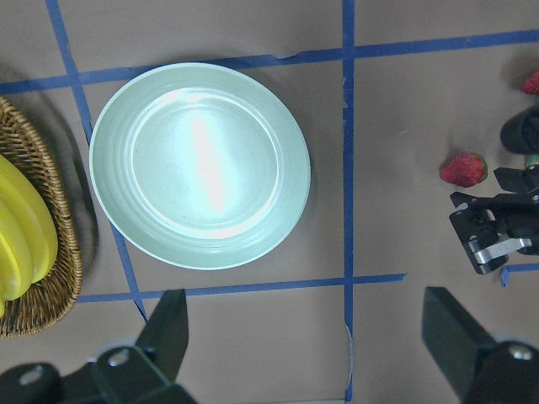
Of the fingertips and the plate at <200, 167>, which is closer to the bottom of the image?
The fingertips are closer to the bottom edge than the plate at <200, 167>.
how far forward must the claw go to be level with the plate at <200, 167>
Moving straight along its axis, the tool tip reaches the level of the plate after 21.6cm.
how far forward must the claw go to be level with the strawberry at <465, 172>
Moving straight along its axis, the tool tip reaches the level of the strawberry at <465, 172> after 20.2cm.
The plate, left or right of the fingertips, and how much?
The arm's lateral step to align the jaws with the plate is 8.7cm to the left.
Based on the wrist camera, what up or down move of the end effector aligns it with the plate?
Aligning the fingers with the plate, as seen in the wrist camera, takes a vertical move of 2.5cm up.
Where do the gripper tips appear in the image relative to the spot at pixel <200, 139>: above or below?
In the image, the gripper tips are below the spot at pixel <200, 139>.
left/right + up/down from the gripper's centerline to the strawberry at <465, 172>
To face the strawberry at <465, 172> head-on, the hand should translate 15.1cm to the right and 2.4cm up.
